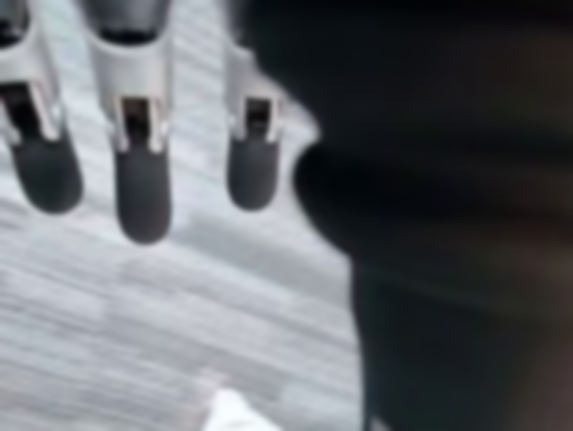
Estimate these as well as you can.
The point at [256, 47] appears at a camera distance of 7cm.
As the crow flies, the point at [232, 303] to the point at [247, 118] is 56cm.
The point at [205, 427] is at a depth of 66cm.
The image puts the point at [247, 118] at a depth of 16cm.
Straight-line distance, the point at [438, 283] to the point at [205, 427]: 64cm.
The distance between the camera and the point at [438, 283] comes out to 6cm.
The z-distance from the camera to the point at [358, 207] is 7cm.
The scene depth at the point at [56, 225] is 64cm.
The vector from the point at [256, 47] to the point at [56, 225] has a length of 61cm.
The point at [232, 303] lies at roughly 71cm from the camera.
